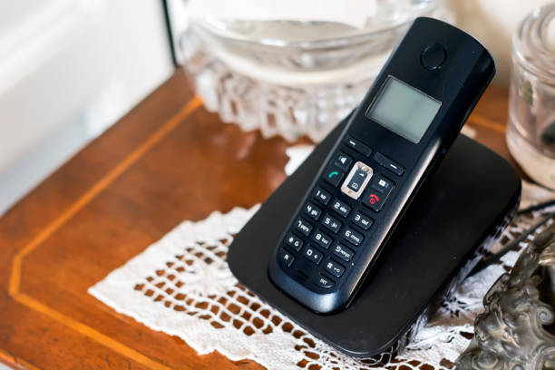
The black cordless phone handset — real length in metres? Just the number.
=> 0.144
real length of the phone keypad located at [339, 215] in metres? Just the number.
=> 0.068
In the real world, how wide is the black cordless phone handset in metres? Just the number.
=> 0.042
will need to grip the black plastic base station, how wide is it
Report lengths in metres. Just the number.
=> 0.102
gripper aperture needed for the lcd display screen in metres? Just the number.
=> 0.027
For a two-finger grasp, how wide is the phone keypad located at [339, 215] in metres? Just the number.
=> 0.032
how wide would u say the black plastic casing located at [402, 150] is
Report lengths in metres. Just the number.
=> 0.044
